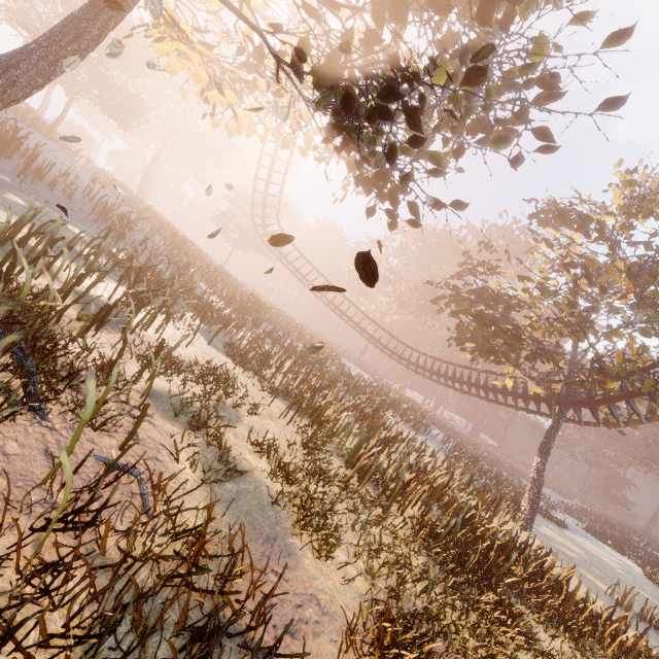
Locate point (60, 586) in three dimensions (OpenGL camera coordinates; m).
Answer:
(-1.75, -1.67, -2.14)

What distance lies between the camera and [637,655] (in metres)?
9.43

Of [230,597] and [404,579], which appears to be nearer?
[230,597]

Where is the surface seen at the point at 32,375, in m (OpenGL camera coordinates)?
(-3.28, -0.51, -3.64)

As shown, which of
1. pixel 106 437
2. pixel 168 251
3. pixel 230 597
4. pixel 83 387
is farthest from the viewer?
pixel 168 251

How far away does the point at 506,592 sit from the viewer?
8.17 metres

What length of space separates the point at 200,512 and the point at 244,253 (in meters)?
73.2

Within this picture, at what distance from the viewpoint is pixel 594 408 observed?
54.0 ft

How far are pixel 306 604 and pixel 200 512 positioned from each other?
5.21 feet

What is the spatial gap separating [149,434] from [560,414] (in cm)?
2086

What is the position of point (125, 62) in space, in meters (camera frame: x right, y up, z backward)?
(-17.67, 23.10, -28.48)

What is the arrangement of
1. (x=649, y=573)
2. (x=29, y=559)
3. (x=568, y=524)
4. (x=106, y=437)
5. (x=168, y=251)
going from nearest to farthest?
(x=29, y=559)
(x=106, y=437)
(x=168, y=251)
(x=649, y=573)
(x=568, y=524)

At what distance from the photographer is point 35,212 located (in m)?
7.06

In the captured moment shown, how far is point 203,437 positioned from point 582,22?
9.72 meters

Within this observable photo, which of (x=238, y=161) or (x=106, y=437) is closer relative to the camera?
(x=106, y=437)

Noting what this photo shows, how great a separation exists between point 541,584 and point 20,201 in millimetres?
19176

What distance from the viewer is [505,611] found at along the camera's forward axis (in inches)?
262

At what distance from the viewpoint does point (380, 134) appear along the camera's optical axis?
6.14m

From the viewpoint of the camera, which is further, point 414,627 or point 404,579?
point 404,579

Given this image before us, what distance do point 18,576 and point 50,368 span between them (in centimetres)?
293

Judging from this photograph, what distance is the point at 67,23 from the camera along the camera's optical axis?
4.74m

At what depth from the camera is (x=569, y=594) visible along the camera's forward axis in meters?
10.7

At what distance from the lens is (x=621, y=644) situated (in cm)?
970
